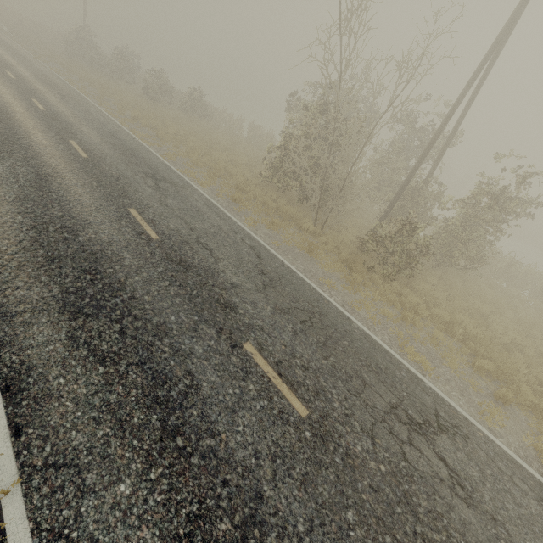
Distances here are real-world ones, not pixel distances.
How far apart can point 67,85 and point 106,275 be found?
21.9m

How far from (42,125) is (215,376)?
13577 millimetres

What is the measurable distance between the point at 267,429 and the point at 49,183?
9.07 meters

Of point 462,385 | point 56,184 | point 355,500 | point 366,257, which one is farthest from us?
point 366,257

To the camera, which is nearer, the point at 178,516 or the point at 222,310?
the point at 178,516

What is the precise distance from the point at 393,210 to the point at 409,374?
32.4 ft

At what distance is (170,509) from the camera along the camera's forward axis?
10.7 feet

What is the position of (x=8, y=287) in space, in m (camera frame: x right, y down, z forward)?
(-4.79, 0.29, 4.94)

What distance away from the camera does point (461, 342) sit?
31.3 feet

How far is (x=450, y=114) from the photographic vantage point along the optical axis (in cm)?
1124

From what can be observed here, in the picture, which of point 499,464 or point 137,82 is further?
point 137,82

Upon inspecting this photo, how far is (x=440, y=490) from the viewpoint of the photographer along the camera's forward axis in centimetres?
451

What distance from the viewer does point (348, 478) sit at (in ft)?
13.6

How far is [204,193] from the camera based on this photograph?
11812mm

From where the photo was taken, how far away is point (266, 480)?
3787mm

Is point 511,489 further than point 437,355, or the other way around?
point 437,355

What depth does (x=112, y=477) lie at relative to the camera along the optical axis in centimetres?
332

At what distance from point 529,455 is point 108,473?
28.1ft

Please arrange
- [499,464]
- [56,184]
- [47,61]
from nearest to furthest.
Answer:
[499,464] → [56,184] → [47,61]

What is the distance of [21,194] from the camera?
7211mm

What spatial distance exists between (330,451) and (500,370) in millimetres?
6987

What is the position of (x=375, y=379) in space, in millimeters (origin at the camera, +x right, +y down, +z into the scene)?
(2342, 2437, 6117)

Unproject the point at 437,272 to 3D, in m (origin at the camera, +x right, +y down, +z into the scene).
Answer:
(8.17, 0.06, 13.38)
